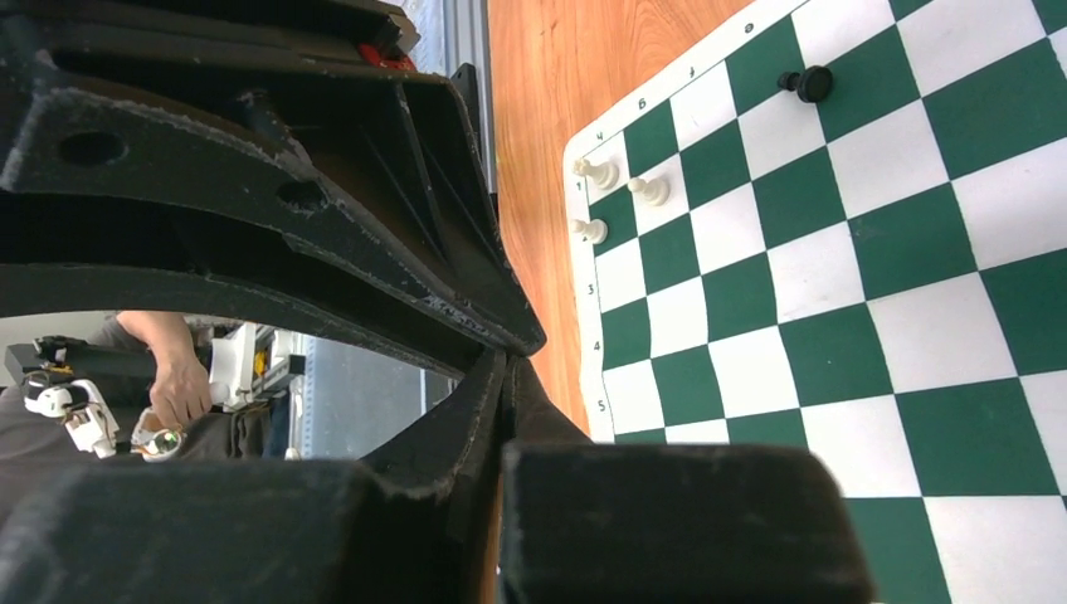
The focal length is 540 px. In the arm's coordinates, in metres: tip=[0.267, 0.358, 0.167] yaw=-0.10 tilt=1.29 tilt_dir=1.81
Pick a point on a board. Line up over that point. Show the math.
Board: pixel (824, 305)
Where the gripper would land: (771, 392)
Error right in the picture ≈ 0.029 m
Error up in the picture ≈ 0.034 m
Picture right, in the arm's axes = (cos(yaw), sin(yaw)) = (cos(-0.10), sin(-0.10)) = (0.995, -0.100)
Picture up, in the arm's axes = (-sin(yaw), cos(yaw)) = (0.100, 0.995)
Move = error right × picture right + error up × picture up = 0.029 × (0.995, -0.100) + 0.034 × (0.100, 0.995) = (0.032, 0.031) m
Target = tip + move = (0.267, 0.358) + (0.032, 0.031) = (0.299, 0.389) m
Distance to move = √(0.032² + 0.031²) = 0.045 m
Lined up before moving (within 0.02 m)? 0.045 ≥ 0.02, so no
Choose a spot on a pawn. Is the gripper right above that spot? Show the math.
Pawn: pixel (590, 229)
Where the gripper would land: (771, 392)
Error right in the picture ≈ -0.100 m
Error up in the picture ≈ 0.109 m
Picture right, in the arm's axes = (cos(yaw), sin(yaw)) = (cos(-0.10), sin(-0.10)) = (0.995, -0.100)
Picture up, in the arm's axes = (-sin(yaw), cos(yaw)) = (0.100, 0.995)
Move = error right × picture right + error up × picture up = -0.100 × (0.995, -0.100) + 0.109 × (0.100, 0.995) = (-0.089, 0.118) m
Target = tip + move = (0.267, 0.358) + (-0.089, 0.118) = (0.178, 0.476) m
Distance to move = √((-0.089)² + 0.118²) = 0.148 m
Lined up (within 0.02 m)? 0.148 ≥ 0.02, so no
